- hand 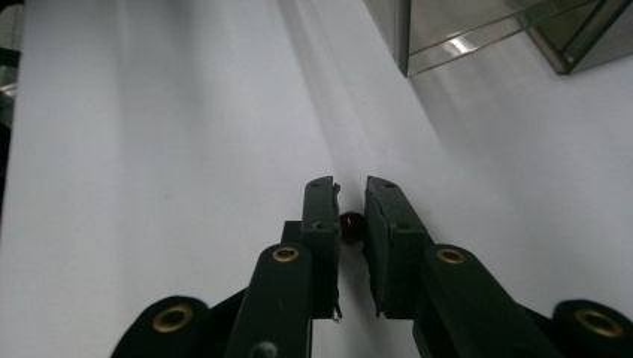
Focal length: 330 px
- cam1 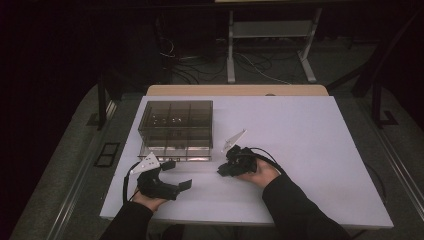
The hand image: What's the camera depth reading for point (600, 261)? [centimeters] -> 10.1
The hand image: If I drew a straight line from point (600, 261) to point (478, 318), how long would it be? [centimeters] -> 8.3
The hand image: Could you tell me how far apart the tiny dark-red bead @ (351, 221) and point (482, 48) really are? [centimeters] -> 9.6
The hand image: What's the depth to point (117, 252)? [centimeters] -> 12.8
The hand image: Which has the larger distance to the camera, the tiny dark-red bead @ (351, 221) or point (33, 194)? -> point (33, 194)
